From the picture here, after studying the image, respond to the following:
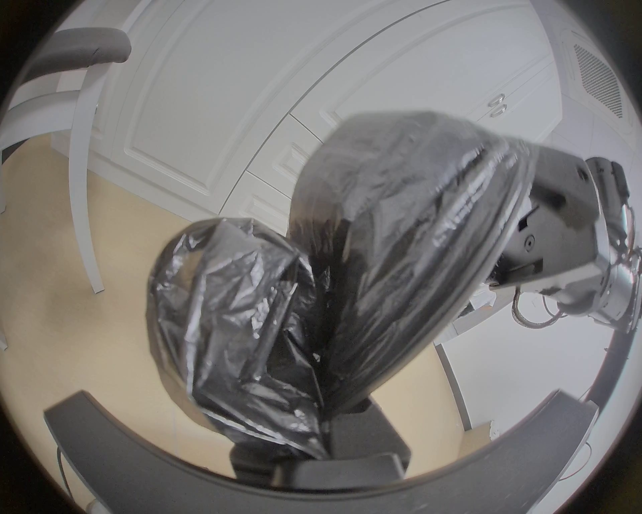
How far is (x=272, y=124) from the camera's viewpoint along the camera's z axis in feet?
1.129

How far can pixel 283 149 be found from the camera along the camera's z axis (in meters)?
0.398

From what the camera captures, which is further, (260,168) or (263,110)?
(260,168)

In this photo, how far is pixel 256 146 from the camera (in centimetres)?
37.8

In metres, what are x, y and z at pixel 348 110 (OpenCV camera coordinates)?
(0.071, -0.361, 0.343)

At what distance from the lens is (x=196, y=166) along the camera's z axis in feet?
1.225

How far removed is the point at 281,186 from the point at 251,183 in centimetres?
8.7

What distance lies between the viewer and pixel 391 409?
63.0 centimetres

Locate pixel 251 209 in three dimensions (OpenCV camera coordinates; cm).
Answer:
(-21.4, -15.2, 51.5)

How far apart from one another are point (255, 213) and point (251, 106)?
31.1cm

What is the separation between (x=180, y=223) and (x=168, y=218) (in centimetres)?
4.3

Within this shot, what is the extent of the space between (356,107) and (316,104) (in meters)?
0.101

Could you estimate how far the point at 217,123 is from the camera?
31.0cm

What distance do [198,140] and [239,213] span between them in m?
0.252

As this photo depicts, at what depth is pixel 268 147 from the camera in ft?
1.266

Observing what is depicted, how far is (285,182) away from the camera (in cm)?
47.3

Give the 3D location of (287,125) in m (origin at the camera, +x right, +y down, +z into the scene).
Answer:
(-0.078, -0.319, 0.354)

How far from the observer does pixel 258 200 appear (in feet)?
1.634

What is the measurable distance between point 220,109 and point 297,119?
0.186 m
